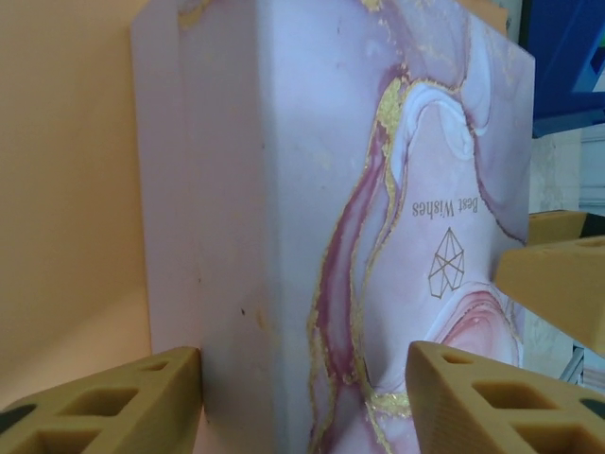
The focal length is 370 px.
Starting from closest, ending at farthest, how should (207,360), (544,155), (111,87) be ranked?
1. (207,360)
2. (111,87)
3. (544,155)

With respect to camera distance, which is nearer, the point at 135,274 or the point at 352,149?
the point at 352,149

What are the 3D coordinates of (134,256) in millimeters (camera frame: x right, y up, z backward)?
(-52, -10, -117)

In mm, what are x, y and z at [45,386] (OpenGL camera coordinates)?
(-71, -45, -102)

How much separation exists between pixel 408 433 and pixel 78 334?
0.10 meters

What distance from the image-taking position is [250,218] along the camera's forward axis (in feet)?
0.22

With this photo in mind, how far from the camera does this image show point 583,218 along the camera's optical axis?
0.18 m

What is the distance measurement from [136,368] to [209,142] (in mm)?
50

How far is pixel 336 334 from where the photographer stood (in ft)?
0.26

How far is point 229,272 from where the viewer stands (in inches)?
2.96

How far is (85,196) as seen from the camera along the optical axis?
0.350ft

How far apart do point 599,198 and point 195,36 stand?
71.9 cm

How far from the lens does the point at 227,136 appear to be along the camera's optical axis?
0.233ft

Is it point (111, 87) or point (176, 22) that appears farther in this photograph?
point (111, 87)

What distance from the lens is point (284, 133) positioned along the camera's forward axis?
6.6 cm

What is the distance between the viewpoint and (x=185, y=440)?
82 mm

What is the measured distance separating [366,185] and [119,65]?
0.279 feet
